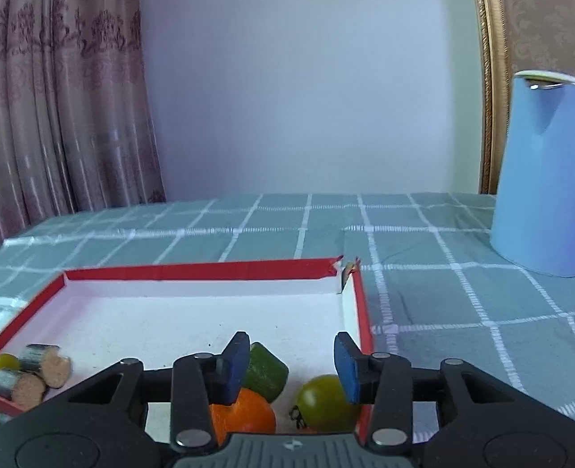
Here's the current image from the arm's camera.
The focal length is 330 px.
Need depth of pixel (327, 28) from the camera. -> About 0.906 m.
Pixel (327, 28) to pixel (128, 213), how far? -> About 0.800 m, straight-line.
What depth would a depth sensor at the camera report for pixel (390, 57)? -> Approximately 0.871 m.
